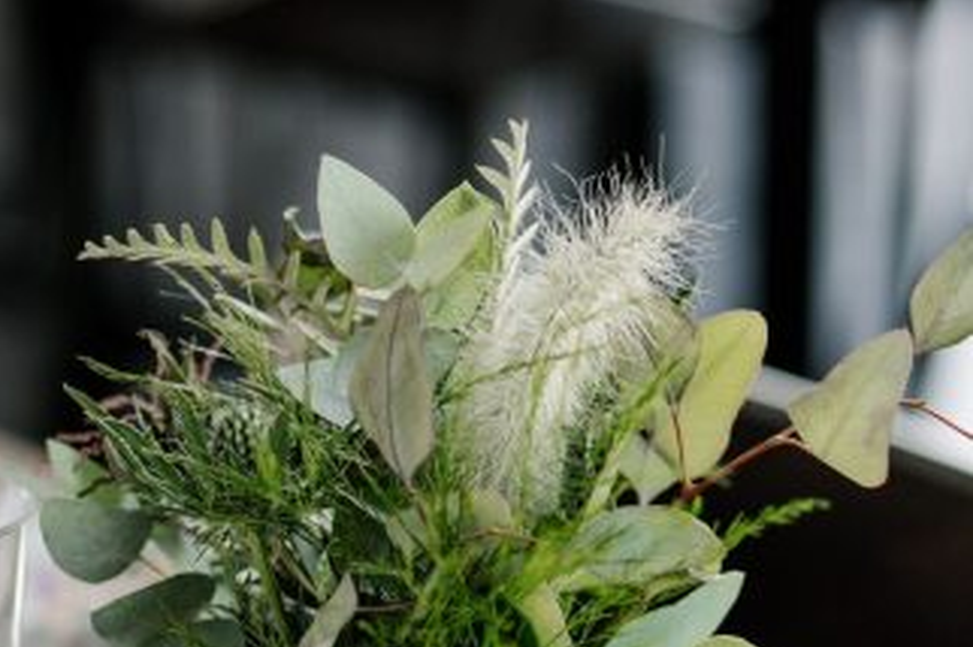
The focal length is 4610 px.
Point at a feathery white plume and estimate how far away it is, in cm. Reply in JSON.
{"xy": [566, 331], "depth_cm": 106.4}
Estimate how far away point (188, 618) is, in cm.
112.4
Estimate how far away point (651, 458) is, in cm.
114.4
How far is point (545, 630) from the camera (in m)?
1.087
